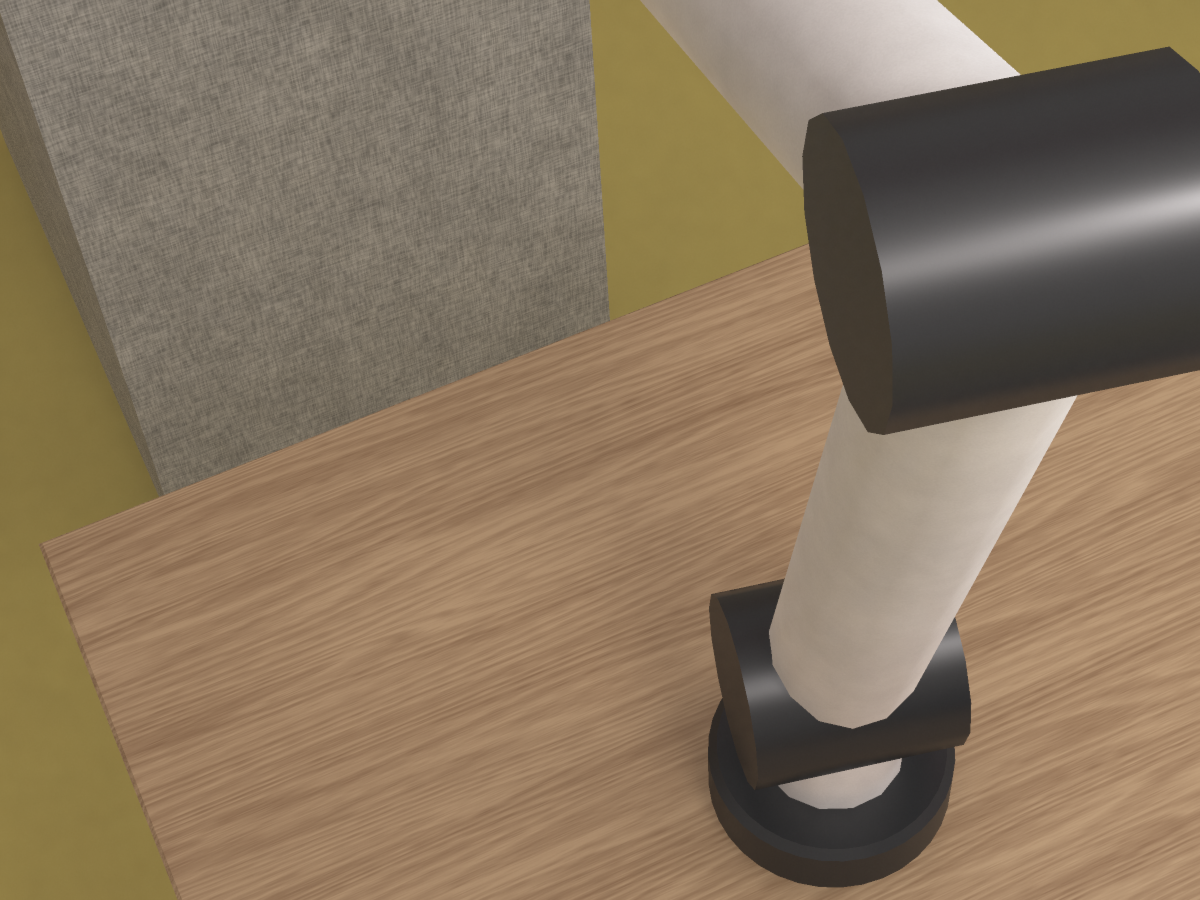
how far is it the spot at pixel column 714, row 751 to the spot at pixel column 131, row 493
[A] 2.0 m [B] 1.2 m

B

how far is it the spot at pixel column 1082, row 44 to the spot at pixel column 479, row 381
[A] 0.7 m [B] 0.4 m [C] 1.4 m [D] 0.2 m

C

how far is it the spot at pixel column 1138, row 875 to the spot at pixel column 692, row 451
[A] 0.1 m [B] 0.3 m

B

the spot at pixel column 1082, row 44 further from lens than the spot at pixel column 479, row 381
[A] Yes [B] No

A

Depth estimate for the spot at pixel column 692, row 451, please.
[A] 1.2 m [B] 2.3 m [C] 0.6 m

A

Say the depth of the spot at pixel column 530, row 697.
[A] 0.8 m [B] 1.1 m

B

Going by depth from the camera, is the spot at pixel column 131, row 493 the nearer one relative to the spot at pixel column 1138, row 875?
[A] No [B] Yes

A

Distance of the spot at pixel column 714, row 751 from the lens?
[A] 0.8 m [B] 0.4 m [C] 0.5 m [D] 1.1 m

D

